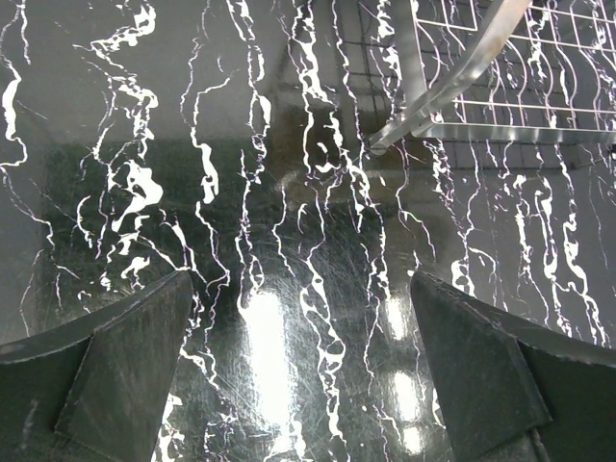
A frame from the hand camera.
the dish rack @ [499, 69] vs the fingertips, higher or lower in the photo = higher
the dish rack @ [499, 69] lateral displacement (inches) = right 9.1
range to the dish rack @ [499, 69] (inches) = 17.9
